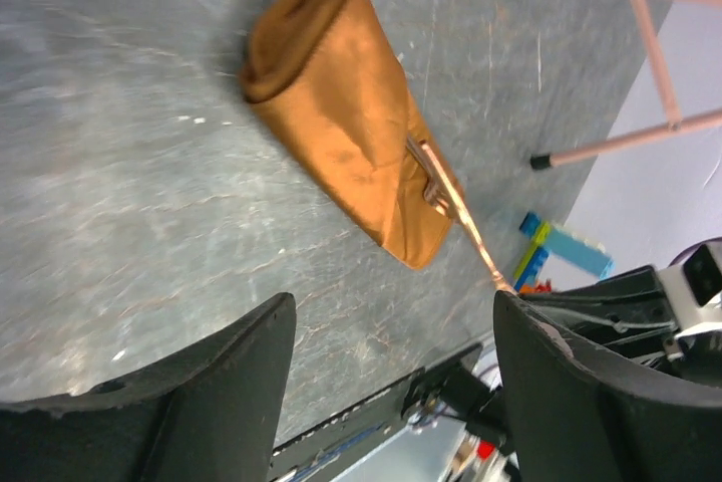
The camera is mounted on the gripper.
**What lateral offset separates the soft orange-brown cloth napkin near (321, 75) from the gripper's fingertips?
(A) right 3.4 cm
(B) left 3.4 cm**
B

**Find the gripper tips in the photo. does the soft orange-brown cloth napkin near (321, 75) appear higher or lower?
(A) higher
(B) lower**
A

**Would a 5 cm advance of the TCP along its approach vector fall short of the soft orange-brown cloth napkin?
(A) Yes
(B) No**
A

